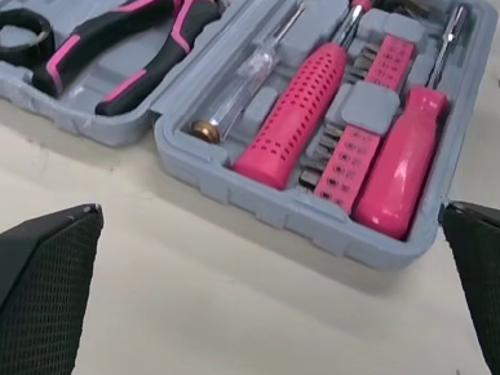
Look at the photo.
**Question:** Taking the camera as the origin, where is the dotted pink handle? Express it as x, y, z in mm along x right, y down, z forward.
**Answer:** [13, -8, 207]

